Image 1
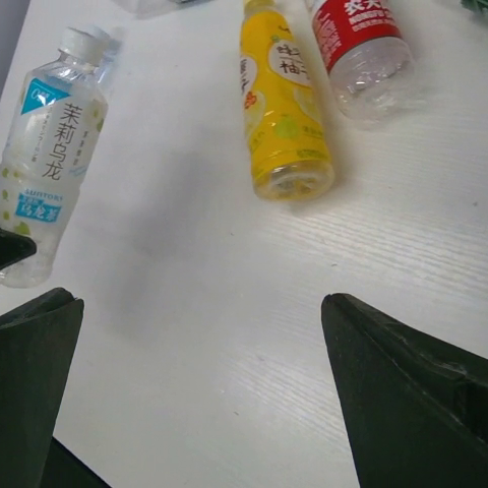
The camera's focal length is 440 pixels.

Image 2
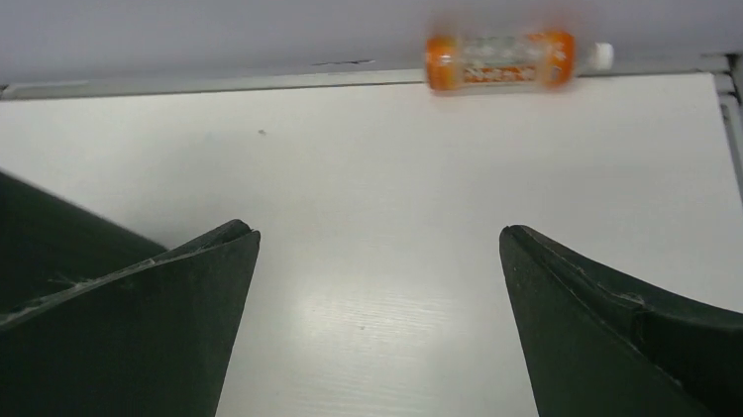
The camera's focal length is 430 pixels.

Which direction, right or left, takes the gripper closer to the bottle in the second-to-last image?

left

